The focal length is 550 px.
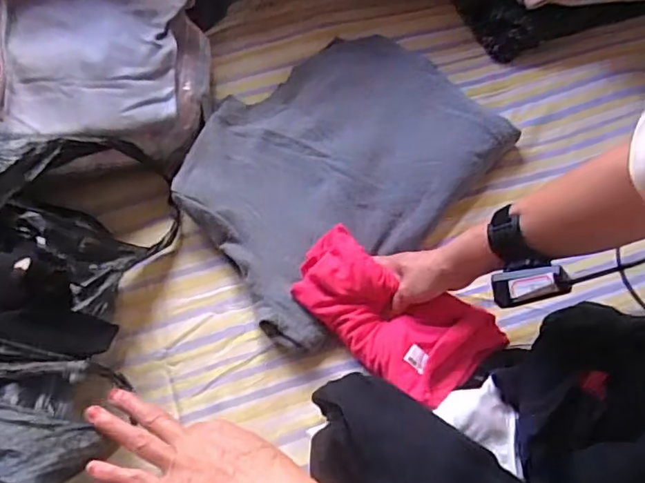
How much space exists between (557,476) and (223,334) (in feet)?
1.298

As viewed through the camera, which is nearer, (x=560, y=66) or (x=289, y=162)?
(x=289, y=162)

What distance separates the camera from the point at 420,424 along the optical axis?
56.6 centimetres

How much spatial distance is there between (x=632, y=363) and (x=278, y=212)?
435mm

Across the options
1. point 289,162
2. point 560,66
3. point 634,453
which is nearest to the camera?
point 634,453

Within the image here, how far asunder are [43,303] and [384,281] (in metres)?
0.366

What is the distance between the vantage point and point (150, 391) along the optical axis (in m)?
0.655

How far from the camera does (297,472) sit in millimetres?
413

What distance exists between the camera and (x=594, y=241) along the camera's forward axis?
50.1cm

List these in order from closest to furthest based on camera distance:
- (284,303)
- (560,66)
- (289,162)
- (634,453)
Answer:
1. (634,453)
2. (284,303)
3. (289,162)
4. (560,66)

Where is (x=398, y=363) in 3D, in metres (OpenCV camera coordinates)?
(0.085, 0.138, 0.620)

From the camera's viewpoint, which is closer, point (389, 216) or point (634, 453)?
point (634, 453)

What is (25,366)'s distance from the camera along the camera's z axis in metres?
0.487

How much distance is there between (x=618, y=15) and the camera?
2.824ft

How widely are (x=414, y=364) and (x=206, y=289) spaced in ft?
0.909

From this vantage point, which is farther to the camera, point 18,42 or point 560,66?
point 560,66

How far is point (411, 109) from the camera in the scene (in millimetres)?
784

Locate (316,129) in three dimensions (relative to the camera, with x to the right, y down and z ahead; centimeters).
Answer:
(-0.8, -15.5, 75.9)

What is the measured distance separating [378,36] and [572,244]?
0.505 m

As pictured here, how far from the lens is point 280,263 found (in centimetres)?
68.7

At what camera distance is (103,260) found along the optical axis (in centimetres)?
65.5

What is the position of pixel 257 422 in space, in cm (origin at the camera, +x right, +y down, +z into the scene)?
(-7.5, 20.9, 63.5)

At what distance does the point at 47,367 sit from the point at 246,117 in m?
0.425
